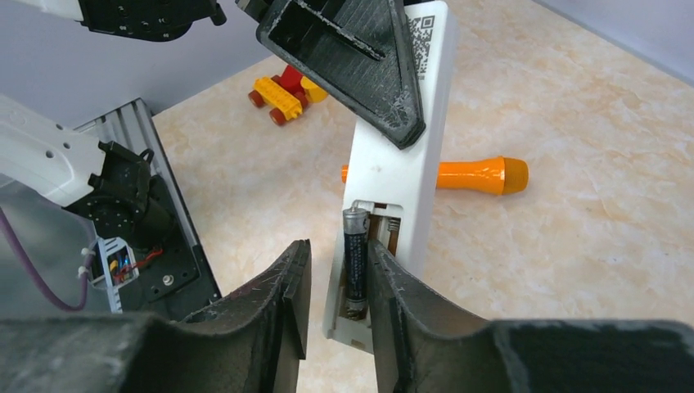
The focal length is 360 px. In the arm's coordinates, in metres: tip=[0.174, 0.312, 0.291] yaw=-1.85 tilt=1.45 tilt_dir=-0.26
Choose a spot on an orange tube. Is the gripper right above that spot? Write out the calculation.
Orange tube: pixel (495, 176)
Going straight down, the gripper lands at: (338, 248)
Error right in the image ~ 0.155 m
Error up in the image ~ 0.192 m
Image right, in the arm's axes = (cos(yaw), sin(yaw)) = (cos(-1.85), sin(-1.85)) = (-0.276, -0.961)
Image up, in the arm's axes = (-sin(yaw), cos(yaw)) = (0.961, -0.276)
Move = error right * image right + error up * image up = 0.155 * (-0.276, -0.961) + 0.192 * (0.961, -0.276) = (0.142, -0.202) m
Target = tip + move = (0.174, 0.312) + (0.142, -0.202) = (0.316, 0.110) m
Distance to move = sqrt(0.142**2 + (-0.202)**2) = 0.247 m
Lined up (within 0.02 m)? 0.247 >= 0.02, so no
